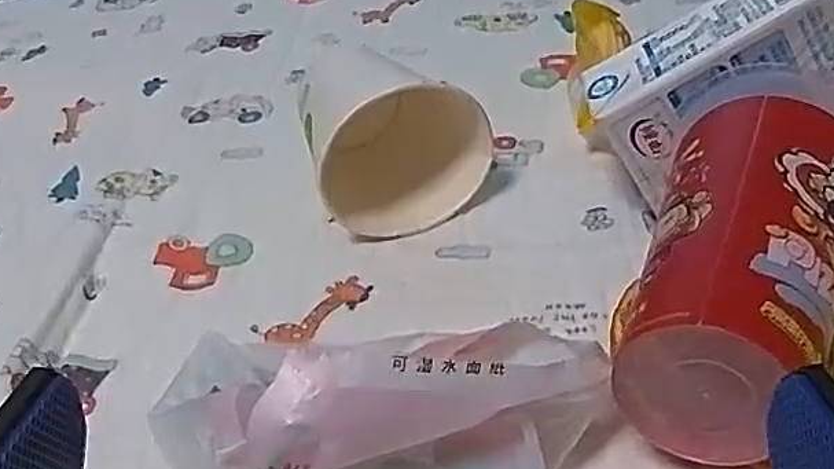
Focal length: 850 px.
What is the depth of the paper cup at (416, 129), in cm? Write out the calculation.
True span ≈ 7.4 cm
Endpoints: (312, 156), (484, 112)
Span in pixels = √((484 − 312)² + (156 − 112)²) = 178 px
Distance = focal length × true span ÷ span in pixels = 850 × 7.4 ÷ 178 = 35.3 cm
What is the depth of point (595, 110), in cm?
32.1
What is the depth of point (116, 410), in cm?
28.7
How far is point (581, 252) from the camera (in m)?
0.34
